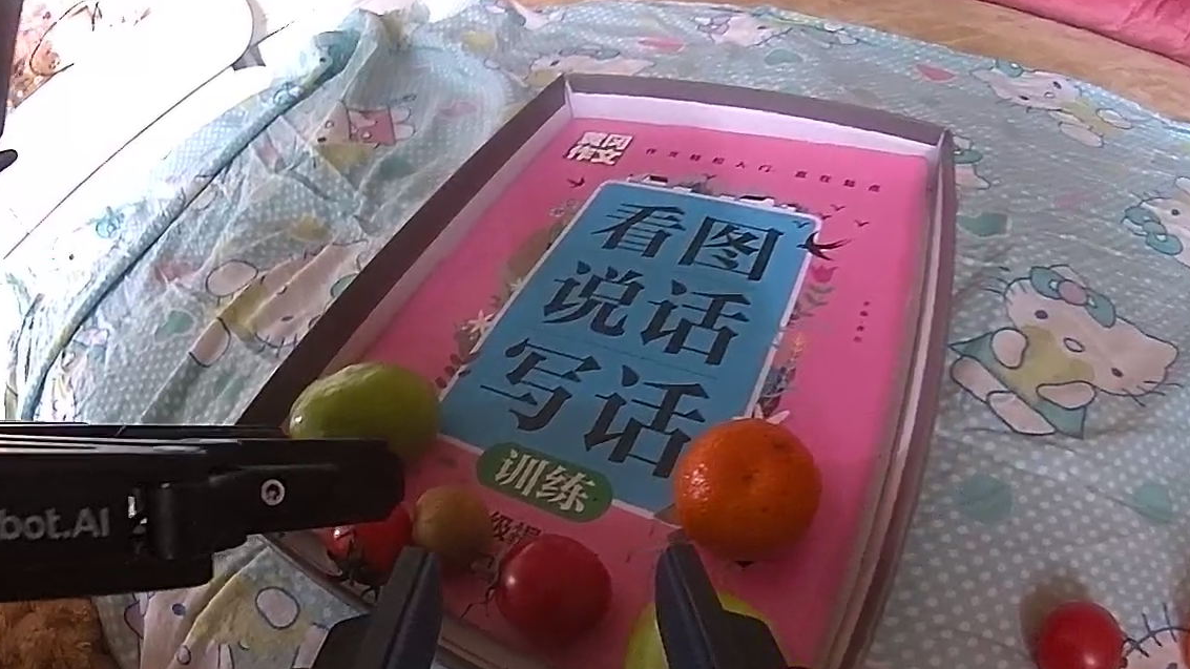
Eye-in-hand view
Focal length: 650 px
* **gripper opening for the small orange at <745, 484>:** 42 mm
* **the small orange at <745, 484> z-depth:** 168 mm
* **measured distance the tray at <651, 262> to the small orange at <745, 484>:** 137 mm
